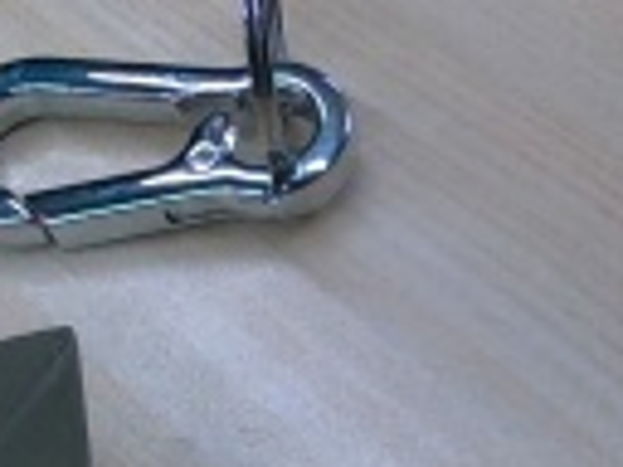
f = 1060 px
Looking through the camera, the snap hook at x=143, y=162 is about 5.1 in away.
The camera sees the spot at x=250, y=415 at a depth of 4.3 in.
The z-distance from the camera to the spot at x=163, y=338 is 4.6 in.
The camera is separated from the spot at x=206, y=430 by 4.3 in.
